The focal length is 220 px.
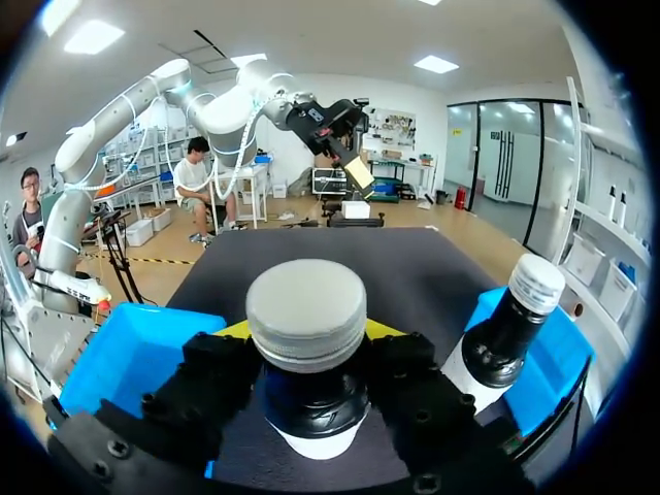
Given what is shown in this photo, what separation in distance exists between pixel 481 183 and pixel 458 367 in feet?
14.40

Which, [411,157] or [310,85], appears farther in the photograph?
[411,157]

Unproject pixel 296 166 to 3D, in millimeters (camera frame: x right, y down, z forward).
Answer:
(-397, -1414, 3988)

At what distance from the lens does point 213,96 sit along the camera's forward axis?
0.44 m

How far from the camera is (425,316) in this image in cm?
31.1

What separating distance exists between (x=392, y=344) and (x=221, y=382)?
66mm

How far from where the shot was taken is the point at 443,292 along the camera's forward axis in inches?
14.31

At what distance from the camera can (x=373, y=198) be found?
376.9 centimetres

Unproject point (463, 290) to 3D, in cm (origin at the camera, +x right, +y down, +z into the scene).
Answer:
(29.6, 10.1, 36.2)

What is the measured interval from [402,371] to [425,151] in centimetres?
494.2

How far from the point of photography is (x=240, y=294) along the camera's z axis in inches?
14.03

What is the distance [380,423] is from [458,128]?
5050mm

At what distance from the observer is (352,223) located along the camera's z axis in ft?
8.04

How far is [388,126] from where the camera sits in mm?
3787

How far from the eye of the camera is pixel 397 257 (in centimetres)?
49.0

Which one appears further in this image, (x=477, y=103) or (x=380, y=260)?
(x=477, y=103)

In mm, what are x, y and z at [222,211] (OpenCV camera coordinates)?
(-1110, -336, 2369)

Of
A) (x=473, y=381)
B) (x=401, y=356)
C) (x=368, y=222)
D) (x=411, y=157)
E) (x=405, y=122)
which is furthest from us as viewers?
(x=411, y=157)

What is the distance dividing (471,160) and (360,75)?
274.0 centimetres

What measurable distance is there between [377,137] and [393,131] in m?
0.37

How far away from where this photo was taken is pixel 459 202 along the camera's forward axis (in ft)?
11.76

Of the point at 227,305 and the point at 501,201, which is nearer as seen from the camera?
the point at 227,305

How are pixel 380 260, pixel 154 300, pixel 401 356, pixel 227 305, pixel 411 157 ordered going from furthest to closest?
1. pixel 411 157
2. pixel 154 300
3. pixel 380 260
4. pixel 227 305
5. pixel 401 356
